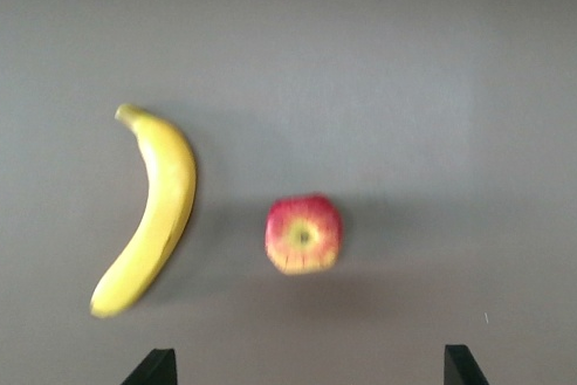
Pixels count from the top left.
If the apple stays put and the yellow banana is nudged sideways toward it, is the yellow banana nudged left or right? Right.
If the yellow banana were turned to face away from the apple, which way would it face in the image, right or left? Left.
